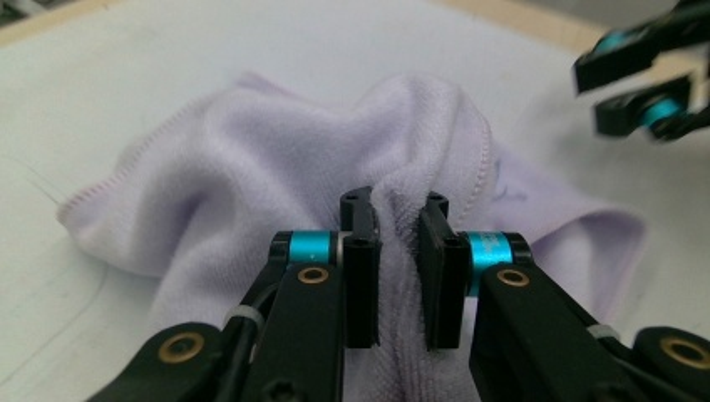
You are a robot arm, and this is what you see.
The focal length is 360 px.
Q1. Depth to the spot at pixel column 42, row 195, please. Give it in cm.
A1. About 19.2 cm.

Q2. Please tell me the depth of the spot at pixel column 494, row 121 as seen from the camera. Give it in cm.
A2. Estimated at 23.7 cm.

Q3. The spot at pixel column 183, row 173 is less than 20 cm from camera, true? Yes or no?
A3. Yes.

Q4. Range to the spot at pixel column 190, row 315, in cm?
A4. Looks like 11.3 cm.

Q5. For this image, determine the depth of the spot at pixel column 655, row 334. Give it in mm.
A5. Looks like 56 mm.

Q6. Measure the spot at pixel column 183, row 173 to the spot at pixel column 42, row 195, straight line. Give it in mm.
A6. Around 136 mm.

